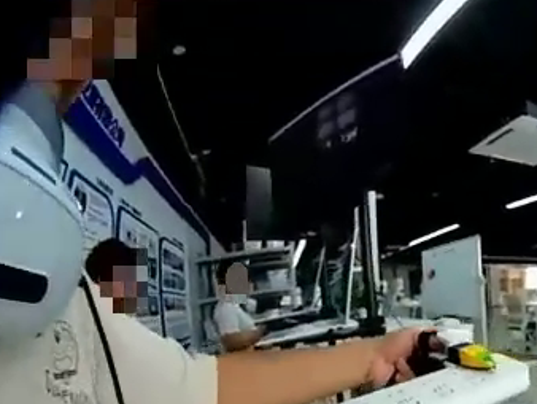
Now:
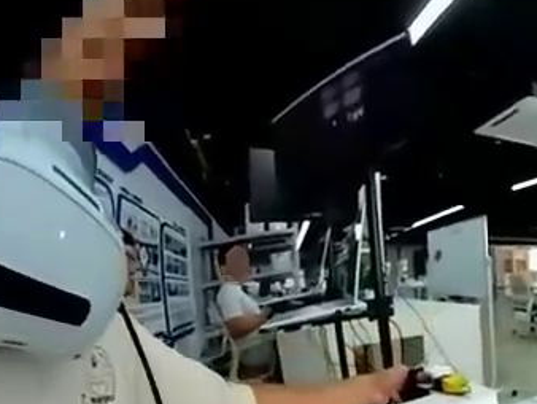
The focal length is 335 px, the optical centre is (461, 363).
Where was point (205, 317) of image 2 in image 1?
[202, 332]
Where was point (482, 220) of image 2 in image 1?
[475, 239]
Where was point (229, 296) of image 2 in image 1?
[226, 312]
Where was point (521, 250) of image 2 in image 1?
[517, 269]
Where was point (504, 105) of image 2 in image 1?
[498, 125]
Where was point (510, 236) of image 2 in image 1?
[505, 255]
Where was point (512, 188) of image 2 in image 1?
[506, 207]
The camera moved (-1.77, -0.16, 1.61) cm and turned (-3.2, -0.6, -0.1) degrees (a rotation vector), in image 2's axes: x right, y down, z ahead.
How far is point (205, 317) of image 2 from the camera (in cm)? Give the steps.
In image 1: (202, 332)
Lens distortion: too large to triangulate
Estimated depth ≈ 353.9 cm
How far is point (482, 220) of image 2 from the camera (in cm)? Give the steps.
In image 1: (475, 239)
Lens distortion: too large to triangulate
Estimated depth ≈ 221.4 cm
